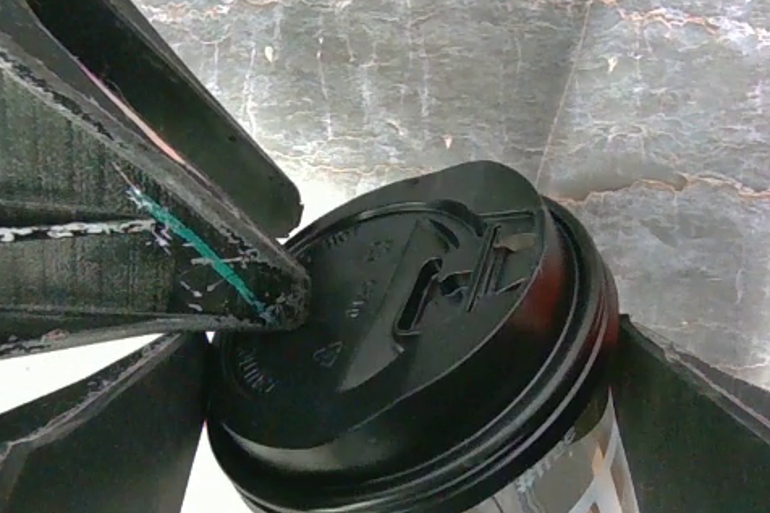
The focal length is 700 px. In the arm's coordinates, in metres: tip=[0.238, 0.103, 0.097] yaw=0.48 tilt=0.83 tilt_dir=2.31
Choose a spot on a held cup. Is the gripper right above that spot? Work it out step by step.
Held cup: at (421, 339)
Where the gripper would land: (408, 338)
Gap right in the image ≈ 0.008 m
Gap up in the image ≈ 0.004 m
Image right, in the arm's axes = (cos(yaw), sin(yaw)) = (cos(0.48), sin(0.48)) = (0.887, 0.462)
Image up, in the arm's axes = (-sin(yaw), cos(yaw)) = (-0.462, 0.887)
Move = gap right × image right + gap up × image up = 0.008 × (0.887, 0.462) + 0.004 × (-0.462, 0.887) = (0.005, 0.007) m
Target = tip + move = (0.238, 0.103) + (0.005, 0.007) = (0.243, 0.110) m
Length of the move = √(0.005² + 0.007²) = 0.009 m
Lined up (within 0.02 m)? 0.009 < 0.02, so yes
